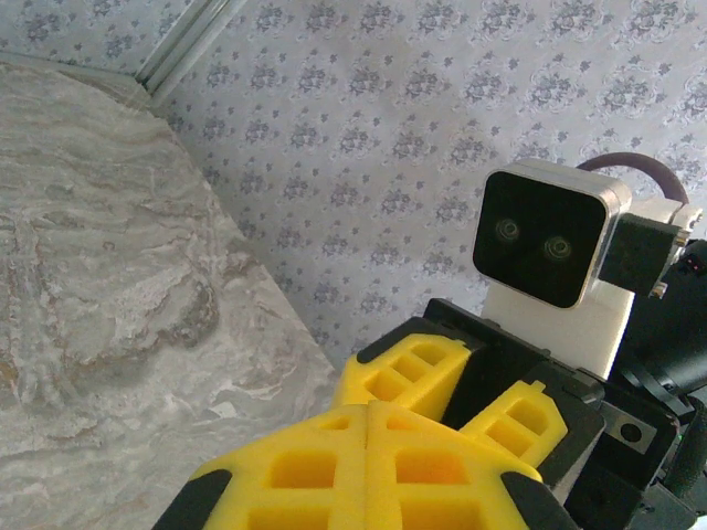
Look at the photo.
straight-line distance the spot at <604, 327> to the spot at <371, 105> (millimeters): 557
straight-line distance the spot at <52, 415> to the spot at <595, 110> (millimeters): 684
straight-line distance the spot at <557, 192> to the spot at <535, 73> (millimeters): 527
